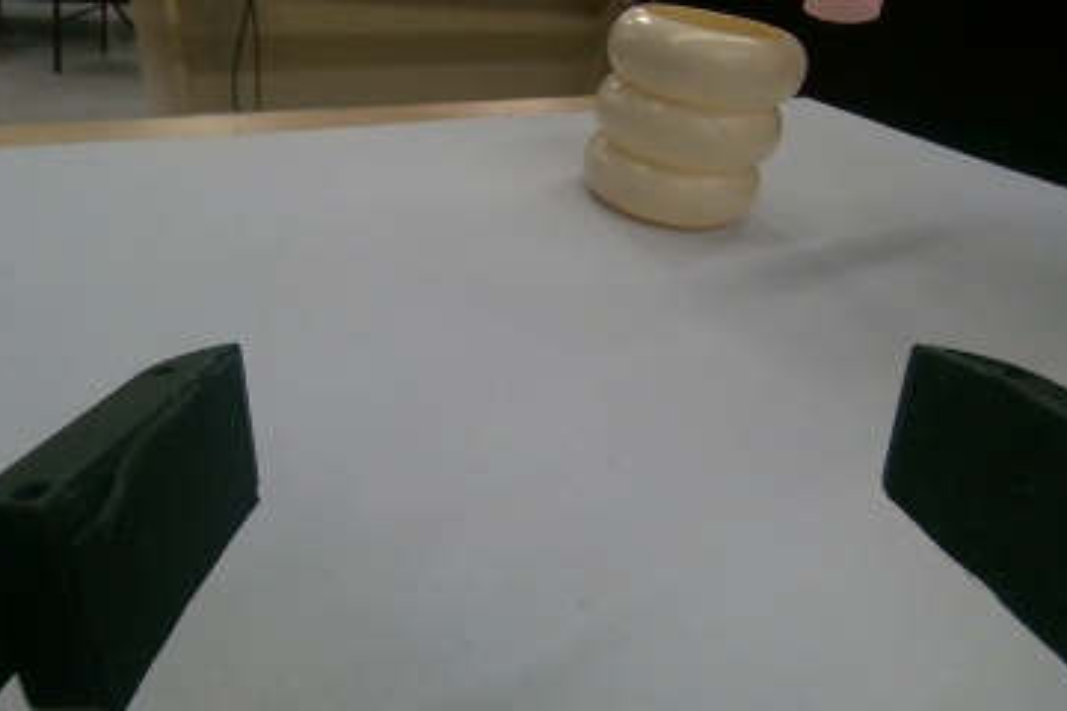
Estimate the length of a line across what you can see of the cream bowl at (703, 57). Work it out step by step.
Physical span ≈ 9.9 cm
Opposite edges: (609, 36), (802, 80)
Apparent span = √((802 − 609)² + (80 − 36)²) = 198 px
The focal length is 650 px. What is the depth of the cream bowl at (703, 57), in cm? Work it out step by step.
Depth = focal length × physical span / apparent span = 650 × 9.9 / 198 = 32.5 cm
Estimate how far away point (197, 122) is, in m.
0.445
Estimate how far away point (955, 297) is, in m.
0.340
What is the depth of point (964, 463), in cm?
8.2
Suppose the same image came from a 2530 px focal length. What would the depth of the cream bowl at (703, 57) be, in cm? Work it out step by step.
Depth = focal length × physical span / apparent span = 2530 × 9.9 / 198 = 126.5 cm
